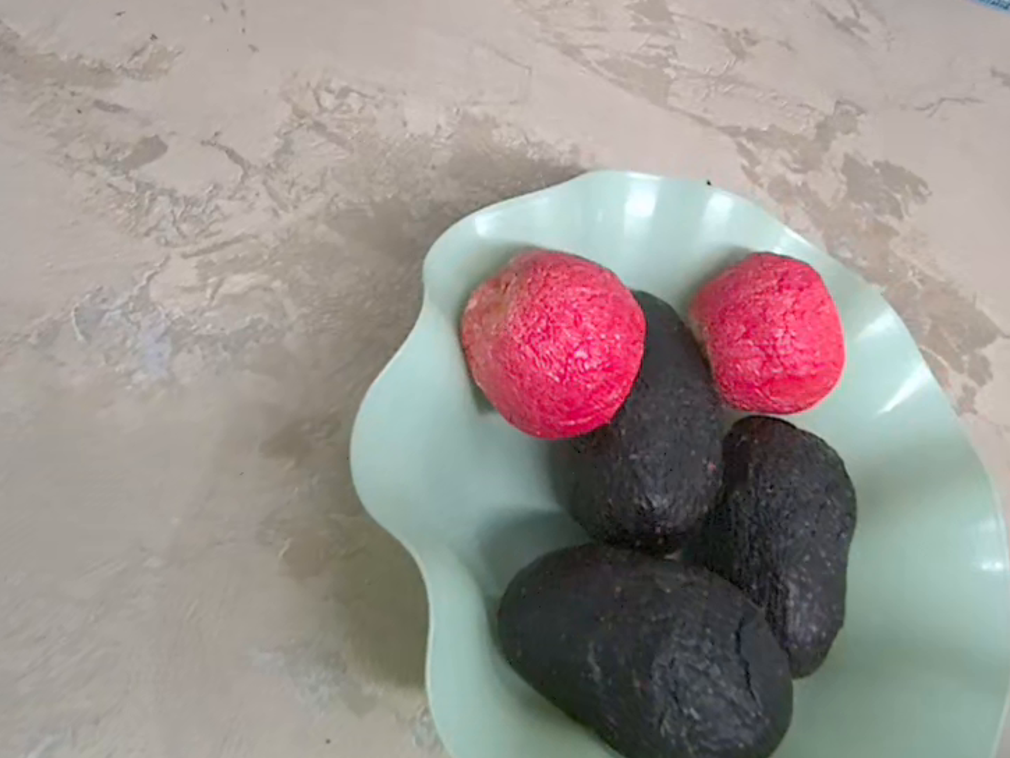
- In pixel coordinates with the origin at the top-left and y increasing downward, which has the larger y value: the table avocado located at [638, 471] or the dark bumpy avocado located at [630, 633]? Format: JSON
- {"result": "the dark bumpy avocado"}
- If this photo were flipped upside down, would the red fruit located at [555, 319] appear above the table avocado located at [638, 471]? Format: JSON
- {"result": "no"}
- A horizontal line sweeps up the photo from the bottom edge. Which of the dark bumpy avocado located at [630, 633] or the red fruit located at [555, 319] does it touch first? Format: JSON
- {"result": "the dark bumpy avocado"}
